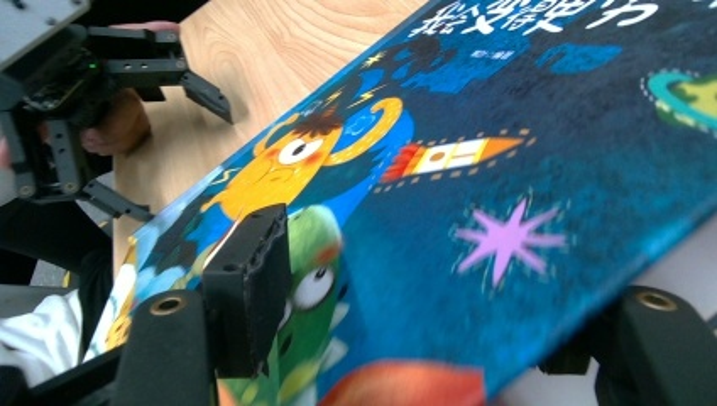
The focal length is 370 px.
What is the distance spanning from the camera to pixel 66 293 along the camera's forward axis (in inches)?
14.43

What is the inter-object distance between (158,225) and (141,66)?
112 mm

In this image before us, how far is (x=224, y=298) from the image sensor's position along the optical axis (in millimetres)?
71

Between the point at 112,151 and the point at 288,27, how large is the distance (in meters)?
0.18

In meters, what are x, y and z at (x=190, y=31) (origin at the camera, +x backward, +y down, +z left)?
(-0.420, -0.197, 0.193)

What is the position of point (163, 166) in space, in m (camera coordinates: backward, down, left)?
(-0.283, -0.028, 0.150)

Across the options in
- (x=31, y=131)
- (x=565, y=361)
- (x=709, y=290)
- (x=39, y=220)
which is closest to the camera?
(x=565, y=361)

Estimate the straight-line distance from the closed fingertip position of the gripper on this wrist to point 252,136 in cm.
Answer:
17.3

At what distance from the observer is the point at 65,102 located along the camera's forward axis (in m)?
0.22

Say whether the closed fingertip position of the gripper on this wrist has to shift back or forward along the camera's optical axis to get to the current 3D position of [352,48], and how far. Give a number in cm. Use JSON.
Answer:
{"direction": "forward", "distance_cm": 15.4}

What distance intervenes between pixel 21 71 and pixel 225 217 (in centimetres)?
13.6

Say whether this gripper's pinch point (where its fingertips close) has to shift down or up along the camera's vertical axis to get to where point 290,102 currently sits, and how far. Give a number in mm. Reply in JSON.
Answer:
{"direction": "up", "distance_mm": 77}

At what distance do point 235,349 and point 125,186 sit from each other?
10.75 inches

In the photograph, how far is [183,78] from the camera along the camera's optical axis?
25.8 cm

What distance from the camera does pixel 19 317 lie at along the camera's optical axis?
1.047ft

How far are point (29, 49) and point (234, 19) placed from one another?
23.2 centimetres

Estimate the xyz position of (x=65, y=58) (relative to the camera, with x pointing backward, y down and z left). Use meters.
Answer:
(-0.210, -0.083, 0.169)

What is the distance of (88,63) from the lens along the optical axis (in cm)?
23.0

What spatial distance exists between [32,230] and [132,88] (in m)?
0.24

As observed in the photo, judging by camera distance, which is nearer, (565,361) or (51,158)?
(565,361)

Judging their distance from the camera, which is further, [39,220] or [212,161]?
[39,220]

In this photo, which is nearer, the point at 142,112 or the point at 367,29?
the point at 367,29

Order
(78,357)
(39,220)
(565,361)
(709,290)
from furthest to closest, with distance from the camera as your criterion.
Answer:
(39,220), (78,357), (709,290), (565,361)

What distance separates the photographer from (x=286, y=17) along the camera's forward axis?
337mm

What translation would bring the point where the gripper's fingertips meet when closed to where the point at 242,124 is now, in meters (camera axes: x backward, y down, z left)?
(-0.156, -0.064, 0.093)

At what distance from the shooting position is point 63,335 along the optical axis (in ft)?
0.96

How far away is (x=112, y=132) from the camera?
27.6cm
